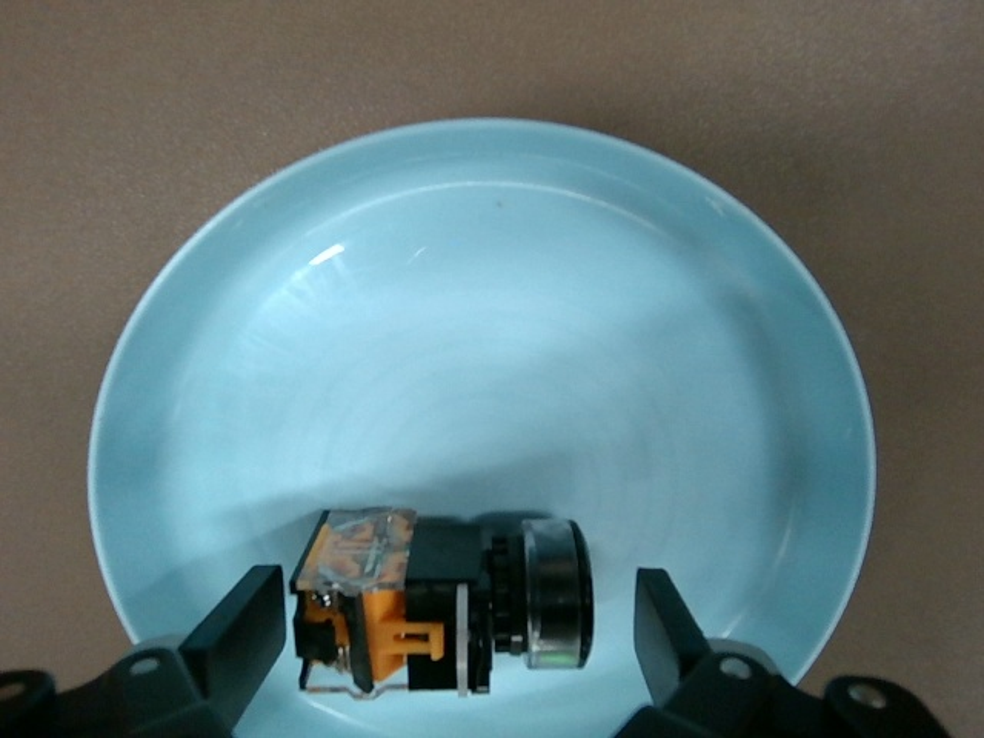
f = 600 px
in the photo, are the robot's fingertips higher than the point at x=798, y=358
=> No.
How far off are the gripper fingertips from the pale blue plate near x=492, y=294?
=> Estimated at 8.5 cm.
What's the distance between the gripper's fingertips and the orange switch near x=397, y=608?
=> It's 3.8 cm.
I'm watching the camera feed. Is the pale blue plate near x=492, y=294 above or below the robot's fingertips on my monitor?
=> In the image, the pale blue plate near x=492, y=294 is above the robot's fingertips.
